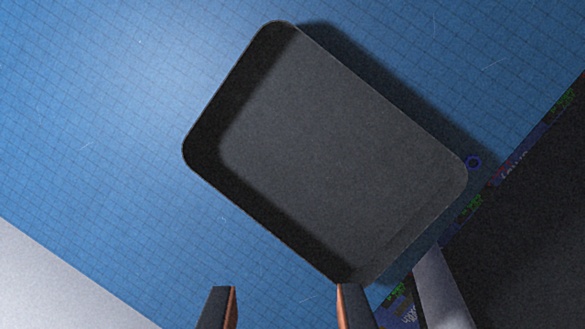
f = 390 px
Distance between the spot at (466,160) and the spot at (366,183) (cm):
11 centimeters
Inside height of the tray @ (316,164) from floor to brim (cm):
5 centimeters
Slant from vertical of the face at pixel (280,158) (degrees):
90°
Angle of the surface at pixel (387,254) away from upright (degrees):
0°
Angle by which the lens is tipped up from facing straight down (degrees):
16°
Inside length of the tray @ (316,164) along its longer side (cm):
26 centimeters
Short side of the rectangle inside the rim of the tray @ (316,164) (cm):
19 centimeters
